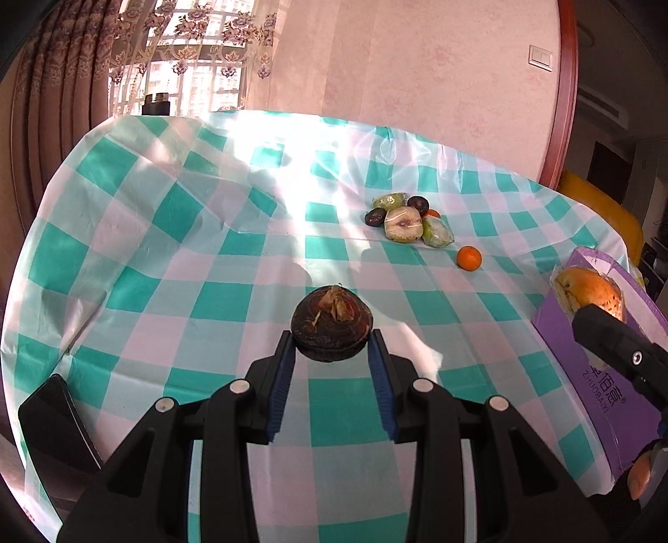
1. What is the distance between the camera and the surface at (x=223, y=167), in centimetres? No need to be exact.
around 36 centimeters
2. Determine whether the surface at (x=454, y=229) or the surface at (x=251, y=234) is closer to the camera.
the surface at (x=251, y=234)
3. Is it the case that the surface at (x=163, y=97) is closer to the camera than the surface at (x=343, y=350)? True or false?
false
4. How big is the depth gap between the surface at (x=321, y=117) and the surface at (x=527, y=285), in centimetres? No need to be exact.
around 8 centimeters
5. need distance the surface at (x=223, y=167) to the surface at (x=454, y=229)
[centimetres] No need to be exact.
around 43 centimeters
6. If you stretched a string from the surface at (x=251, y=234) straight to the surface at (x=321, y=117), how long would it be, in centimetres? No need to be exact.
around 27 centimeters
